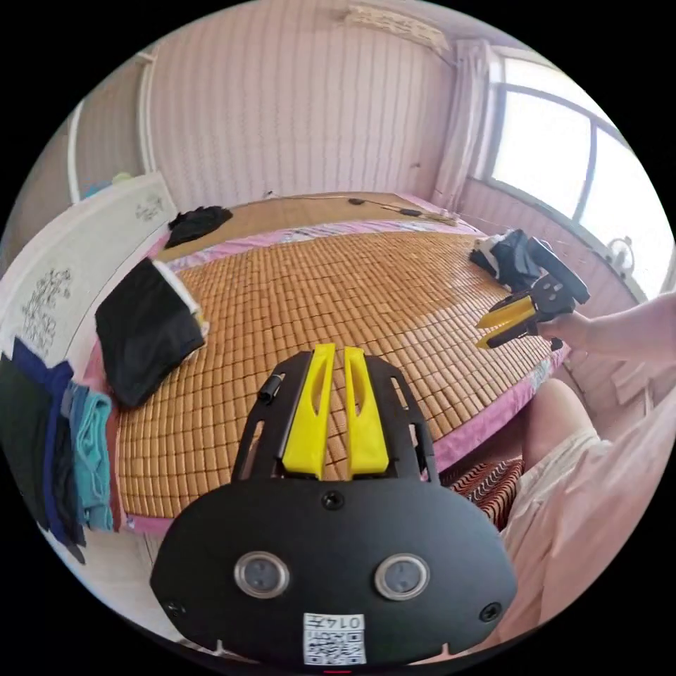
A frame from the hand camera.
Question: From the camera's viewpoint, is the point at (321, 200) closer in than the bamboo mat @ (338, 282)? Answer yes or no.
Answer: No

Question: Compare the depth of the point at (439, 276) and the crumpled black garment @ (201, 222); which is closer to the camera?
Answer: The point at (439, 276)

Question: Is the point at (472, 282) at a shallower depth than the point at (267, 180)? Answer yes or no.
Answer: Yes

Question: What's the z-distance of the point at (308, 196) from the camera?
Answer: 143.3 centimeters

